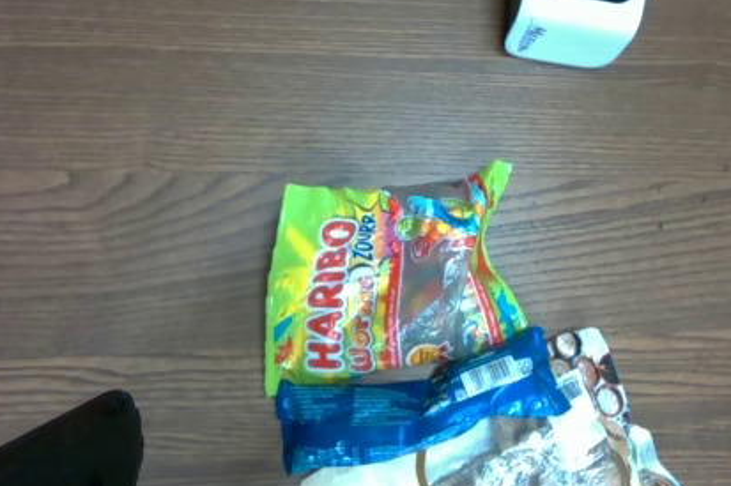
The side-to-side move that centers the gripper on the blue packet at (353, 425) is 5.1 centimetres left.
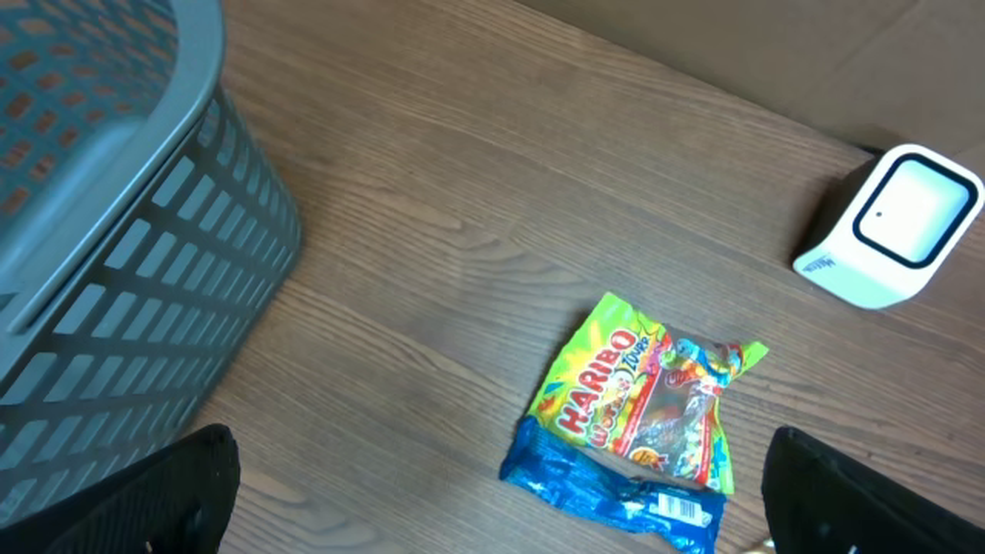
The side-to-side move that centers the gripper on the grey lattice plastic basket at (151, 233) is 16.6 centimetres left.
